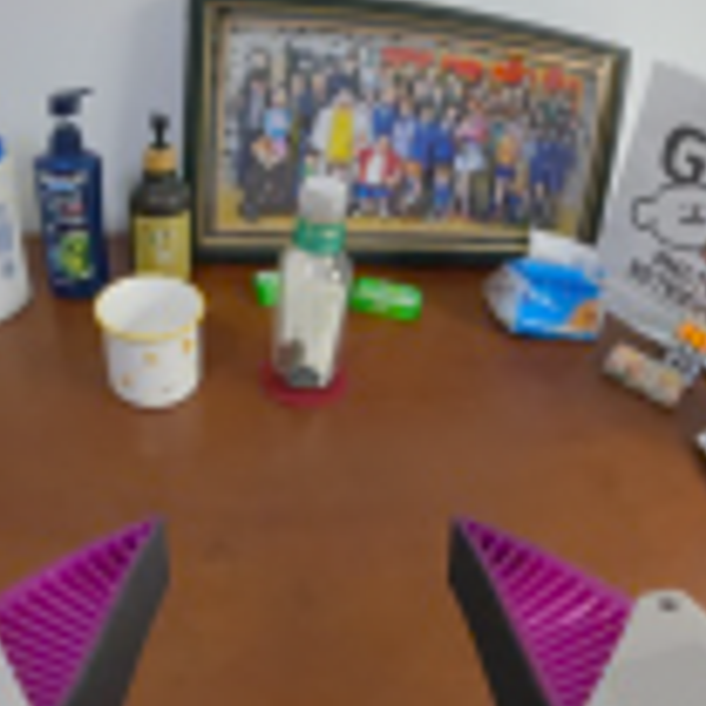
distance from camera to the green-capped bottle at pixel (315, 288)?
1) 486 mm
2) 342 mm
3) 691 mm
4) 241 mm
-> 1)
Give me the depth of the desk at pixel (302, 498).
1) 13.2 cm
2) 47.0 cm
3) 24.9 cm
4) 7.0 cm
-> 2)
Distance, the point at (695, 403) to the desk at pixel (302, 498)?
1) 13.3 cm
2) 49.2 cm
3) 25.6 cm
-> 2)
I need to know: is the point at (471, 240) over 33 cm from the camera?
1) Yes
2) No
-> 1)
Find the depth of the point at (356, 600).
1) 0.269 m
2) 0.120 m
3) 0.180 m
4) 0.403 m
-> 4)
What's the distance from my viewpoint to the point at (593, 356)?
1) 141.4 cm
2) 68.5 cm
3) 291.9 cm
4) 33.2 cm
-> 2)
